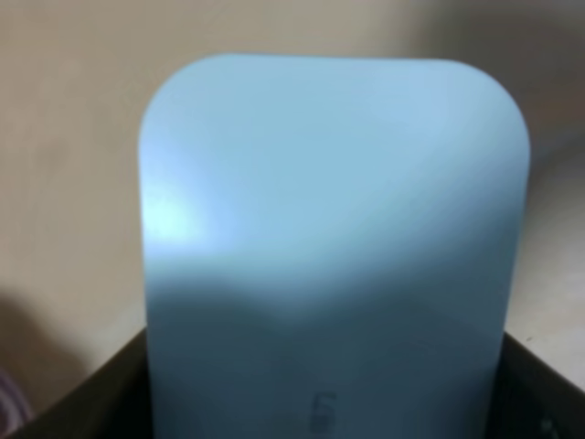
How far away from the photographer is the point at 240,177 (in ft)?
0.27

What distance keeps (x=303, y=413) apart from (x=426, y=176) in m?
0.04

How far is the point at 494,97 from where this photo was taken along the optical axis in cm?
8.0

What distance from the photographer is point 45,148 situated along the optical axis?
0.744 feet

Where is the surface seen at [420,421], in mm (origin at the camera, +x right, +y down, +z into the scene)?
(21, 33, 90)

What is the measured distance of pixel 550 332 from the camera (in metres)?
0.21

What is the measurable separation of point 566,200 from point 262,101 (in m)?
0.16

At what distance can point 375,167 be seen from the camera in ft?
0.27

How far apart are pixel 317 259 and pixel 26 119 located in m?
0.19

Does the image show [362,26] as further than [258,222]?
Yes

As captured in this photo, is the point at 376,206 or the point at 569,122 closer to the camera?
the point at 376,206

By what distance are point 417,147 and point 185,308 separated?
0.142 ft

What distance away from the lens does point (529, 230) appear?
205mm

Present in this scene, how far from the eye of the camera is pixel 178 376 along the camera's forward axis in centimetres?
9.0

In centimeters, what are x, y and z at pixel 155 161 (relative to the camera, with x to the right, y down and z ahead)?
(-2.0, -0.8, 8.3)

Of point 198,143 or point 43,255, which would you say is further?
point 43,255

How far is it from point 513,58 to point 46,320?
0.21 metres

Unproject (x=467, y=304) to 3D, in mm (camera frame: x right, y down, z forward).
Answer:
(27, 14, 86)

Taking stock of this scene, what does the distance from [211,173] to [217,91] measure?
0.01 m

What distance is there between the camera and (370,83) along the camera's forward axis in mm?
81

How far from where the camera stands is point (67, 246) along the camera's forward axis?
0.747ft
